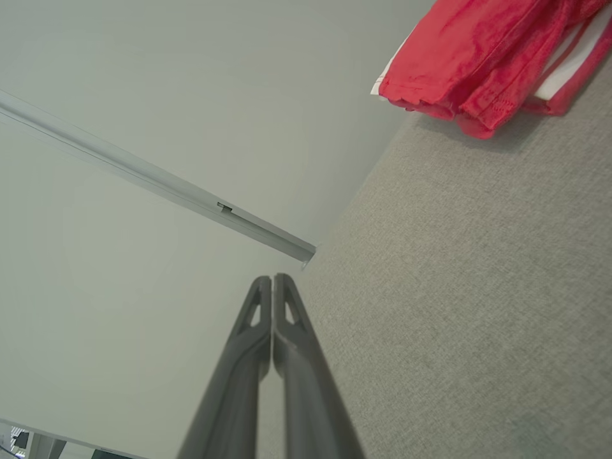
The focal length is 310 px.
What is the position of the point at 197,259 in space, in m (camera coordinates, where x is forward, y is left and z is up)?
(0.771, 0.278, -0.076)

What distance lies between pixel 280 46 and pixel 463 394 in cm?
64.7

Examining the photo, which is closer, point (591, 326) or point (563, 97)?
point (591, 326)

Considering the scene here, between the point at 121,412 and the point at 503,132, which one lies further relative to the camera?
the point at 121,412

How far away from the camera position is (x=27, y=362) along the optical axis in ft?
2.61

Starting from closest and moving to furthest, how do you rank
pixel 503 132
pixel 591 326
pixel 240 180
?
pixel 591 326
pixel 503 132
pixel 240 180

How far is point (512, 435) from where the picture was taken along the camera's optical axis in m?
0.14

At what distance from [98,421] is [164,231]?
2.453 feet

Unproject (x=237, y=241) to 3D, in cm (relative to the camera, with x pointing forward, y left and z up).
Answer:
(77.2, 17.3, -3.1)

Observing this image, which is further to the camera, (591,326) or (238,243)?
(238,243)

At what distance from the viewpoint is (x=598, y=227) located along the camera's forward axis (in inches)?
6.21

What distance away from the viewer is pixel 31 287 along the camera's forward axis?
2.369ft

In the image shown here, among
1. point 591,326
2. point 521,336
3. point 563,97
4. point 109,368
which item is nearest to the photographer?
point 591,326

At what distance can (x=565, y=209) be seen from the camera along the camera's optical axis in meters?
0.17

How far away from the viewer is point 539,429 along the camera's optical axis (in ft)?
0.44

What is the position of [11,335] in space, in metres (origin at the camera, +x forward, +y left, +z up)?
(0.757, 0.830, -0.297)

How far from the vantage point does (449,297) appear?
0.20 m

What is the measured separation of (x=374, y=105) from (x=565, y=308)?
0.61 metres

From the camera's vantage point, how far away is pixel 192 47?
600 millimetres

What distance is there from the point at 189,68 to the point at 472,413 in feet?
2.24

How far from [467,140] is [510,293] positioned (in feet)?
0.48

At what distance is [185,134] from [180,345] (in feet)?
1.92

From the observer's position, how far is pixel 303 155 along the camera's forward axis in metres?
0.71
